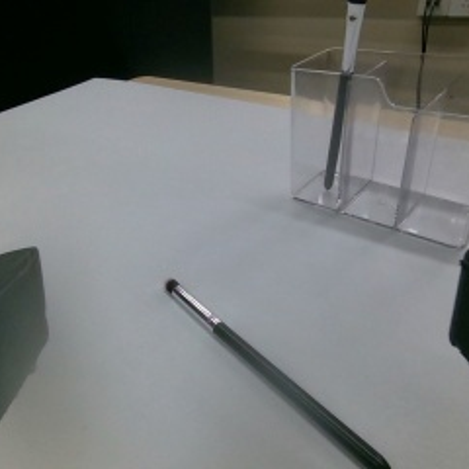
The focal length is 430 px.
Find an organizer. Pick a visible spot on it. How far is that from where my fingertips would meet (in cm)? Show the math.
Where the fingertips would meet: at (242, 258), depth ≈ 11.2 cm
Organizer: at (405, 170), depth ≈ 26.1 cm
Ahead = object depth − fingertip depth = 26.1 − 11.2 = 14.9 cm
Right of the fingertips ≈ 11.3 cm
Down from the fingertips ≈ -4.5 cm
Straight-line distance = √(ahead² + right² + down²) = √(14.9² + 11.3² + (-4.5)²) = 19.2 cm
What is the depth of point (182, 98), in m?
0.568
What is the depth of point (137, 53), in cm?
118.2
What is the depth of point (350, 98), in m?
0.262
